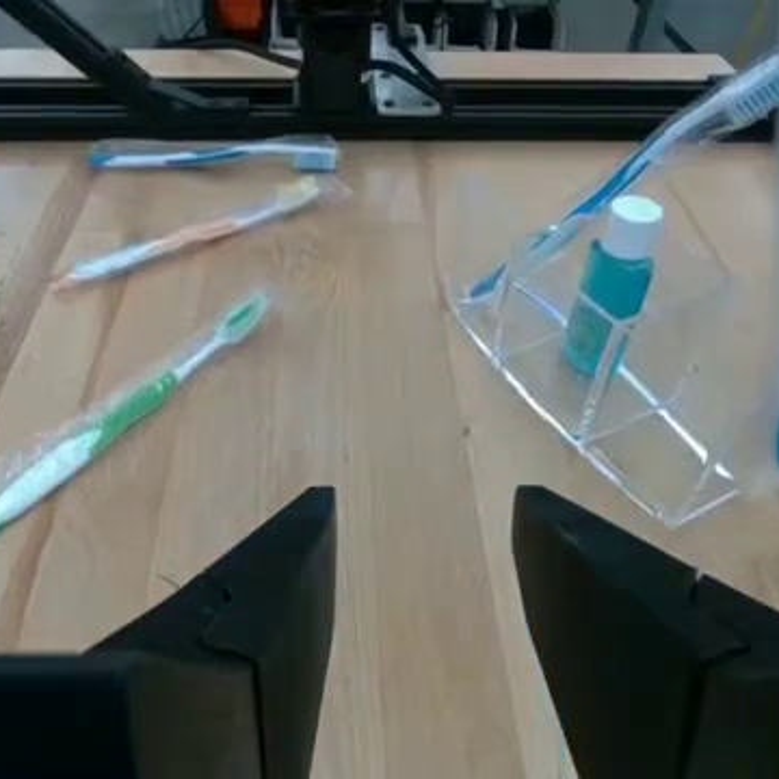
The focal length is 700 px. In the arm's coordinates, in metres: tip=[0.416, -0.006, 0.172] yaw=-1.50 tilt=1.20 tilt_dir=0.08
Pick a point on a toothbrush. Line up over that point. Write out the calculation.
Toothbrush: at (76, 453)
Spot straight below the gripper: below the image
Offset right in the image ~ -0.142 m
Offset up in the image ~ 0.150 m
Image right, in the arm's axes = (cos(yaw), sin(yaw)) = (cos(-1.50), sin(-1.50)) = (0.071, -0.997)
Image up, in the arm's axes = (-sin(yaw), cos(yaw)) = (0.997, 0.071)
Move = offset right * image right + offset up * image up = -0.142 * (0.071, -0.997) + 0.150 * (0.997, 0.071) = (0.139, 0.152) m
Target = tip + move = (0.416, -0.006) + (0.139, 0.152) = (0.555, 0.146) m
Length of the move = sqrt(0.139**2 + 0.152**2) = 0.206 m
Lined up before moving (within 0.02 m)? 0.206 >= 0.02, so no
